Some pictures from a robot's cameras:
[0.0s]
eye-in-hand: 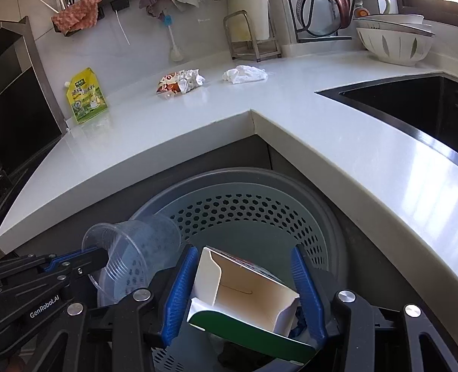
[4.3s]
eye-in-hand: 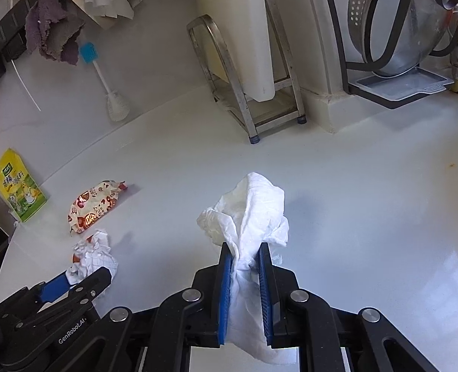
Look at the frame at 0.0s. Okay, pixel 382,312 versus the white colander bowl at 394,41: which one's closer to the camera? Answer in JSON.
{"result": "pixel 382,312"}
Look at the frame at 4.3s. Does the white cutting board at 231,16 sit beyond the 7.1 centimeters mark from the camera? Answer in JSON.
{"result": true}
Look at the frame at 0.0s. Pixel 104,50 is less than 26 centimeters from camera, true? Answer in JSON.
{"result": false}
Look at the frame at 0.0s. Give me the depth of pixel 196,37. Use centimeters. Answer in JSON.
{"result_cm": 70.3}
